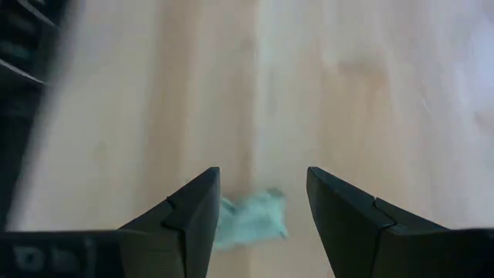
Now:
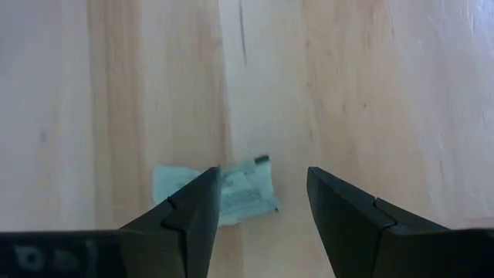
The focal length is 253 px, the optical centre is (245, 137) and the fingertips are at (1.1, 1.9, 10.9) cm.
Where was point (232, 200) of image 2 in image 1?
[247, 224]
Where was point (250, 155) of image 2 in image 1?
[267, 186]
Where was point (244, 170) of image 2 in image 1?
[260, 198]
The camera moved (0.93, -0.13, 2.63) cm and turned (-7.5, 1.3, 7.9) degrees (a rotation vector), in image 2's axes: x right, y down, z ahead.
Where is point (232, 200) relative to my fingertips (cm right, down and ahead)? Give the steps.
Match in image 1: (247, 224)
Lens distortion: small
With the camera's turn undone = (247, 224) rotated by (7.5, -1.3, -7.9) degrees = (251, 188)
Shift in x = 251 - 232 = 19 px
Pixels from centre = 251 - 245 = 6 px
Depth = (focal length * move right - pixels from centre * move ahead) / shift = (253 * 0.93 - 6 * 2.63) / 19 = (235.29 - 15.78) / 19 = 219.51 / 19 = 11.6 cm
Right of the camera = (x - centre x) * depth / focal length = (232 - 245) * 11.6 / 253 = -0.6 cm
Down from the camera = (y - centre y) * depth / focal length = (200 - 137) * 11.6 / 253 = 2.9 cm
From the fingertips = (right, down, depth) - fingertips = (-0.6, 2.9, 11.6) - (1.1, 1.9, 10.9) = (-1.7, 1.0, 0.7) cm
Between the fingers? maybe
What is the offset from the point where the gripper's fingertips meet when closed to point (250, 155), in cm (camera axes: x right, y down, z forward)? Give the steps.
Match in image 1: (267, 186)
Lens distortion: small
With the camera's turn undone = (267, 186) rotated by (7.5, -1.3, -7.9) degrees = (265, 149)
Shift in x = 265 - 250 = 15 px
Pixels from centre = 265 - 245 = 20 px
Depth = (focal length * move right - pixels from centre * move ahead) / shift = (253 * 0.93 - 20 * 2.63) / 15 = (235.29 - 52.6) / 15 = 182.69 / 15 = 12.2 cm
Right of the camera = (x - centre x) * depth / focal length = (250 - 245) * 12.2 / 253 = 0.2 cm
Down from the camera = (y - centre y) * depth / focal length = (155 - 137) * 12.2 / 253 = 0.9 cm
From the fingertips = (right, down, depth) - fingertips = (0.2, 0.9, 12.2) - (1.1, 1.9, 10.9) = (-0.9, -1.0, 1.3) cm
Between the fingers? maybe
